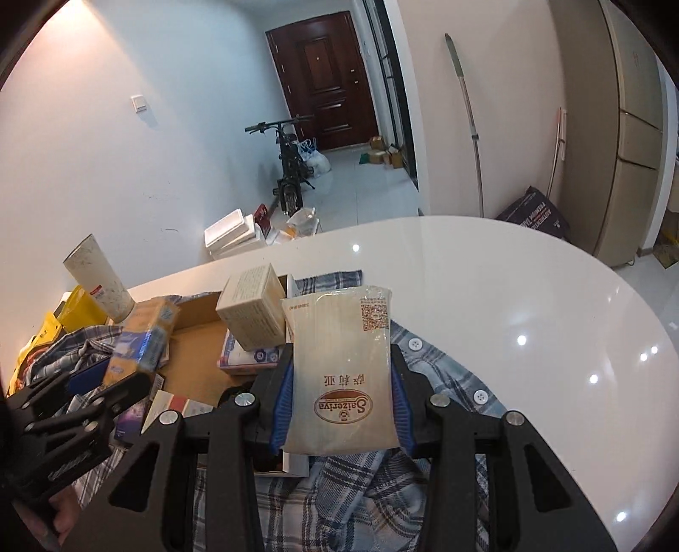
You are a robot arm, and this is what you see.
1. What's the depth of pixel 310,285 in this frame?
31.5 cm.
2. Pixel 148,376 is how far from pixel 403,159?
273.4 cm.
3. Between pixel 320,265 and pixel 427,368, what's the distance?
20.5 cm.
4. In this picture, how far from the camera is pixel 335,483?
13.0 cm.
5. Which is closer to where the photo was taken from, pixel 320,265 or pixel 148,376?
Pixel 148,376.
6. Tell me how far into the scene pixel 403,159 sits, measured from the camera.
239.2 cm.
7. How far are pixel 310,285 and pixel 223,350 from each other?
13.1 cm.
